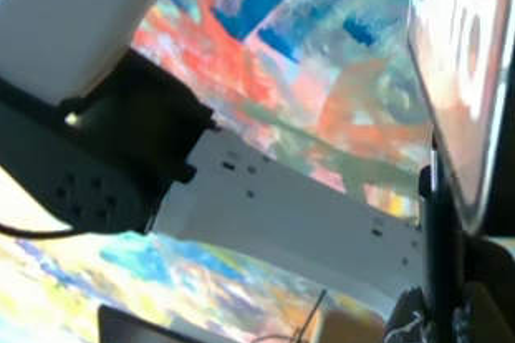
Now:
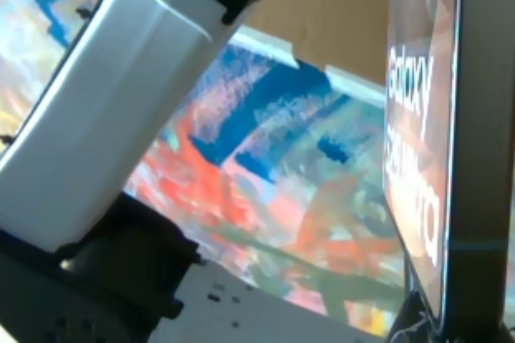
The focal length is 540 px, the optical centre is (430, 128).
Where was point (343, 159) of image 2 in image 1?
[369, 42]
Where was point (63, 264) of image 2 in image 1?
[69, 119]
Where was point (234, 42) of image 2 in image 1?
out of view
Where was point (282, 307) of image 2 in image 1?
[299, 180]
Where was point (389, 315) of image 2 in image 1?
[407, 201]
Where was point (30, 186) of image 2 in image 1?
[25, 29]
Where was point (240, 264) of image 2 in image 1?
[263, 141]
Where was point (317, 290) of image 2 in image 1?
[337, 172]
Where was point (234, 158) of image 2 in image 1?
[257, 33]
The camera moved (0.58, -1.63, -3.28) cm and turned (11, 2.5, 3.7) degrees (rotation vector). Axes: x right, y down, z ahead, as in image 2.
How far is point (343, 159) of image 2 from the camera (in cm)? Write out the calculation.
In image 1: (369, 42)
Lens distortion: small
Corrected for the turn = (369, 42) rotated by (-11, -2.5, -3.7) degrees = (344, 151)
Shift in y = 151 - 159 = -8 px, too small to triangulate
Estimated depth: about 98.2 cm
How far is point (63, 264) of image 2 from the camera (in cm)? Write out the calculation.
In image 1: (69, 119)
Lens distortion: small
Corrected for the turn = (69, 119) rotated by (-11, -2.5, -3.7) degrees = (30, 251)
Shift in x = 30 - 63 = -33 px
Pixels from centre = 30 - 430 = -400 px
Depth = (focal length * move right - pixels from centre * move ahead) / shift = (540 * 0.58 - (-400) * (-3.28)) / (-33) = (313.2 - 1312) / (-33) = -998.8 / (-33) = 30.3 cm
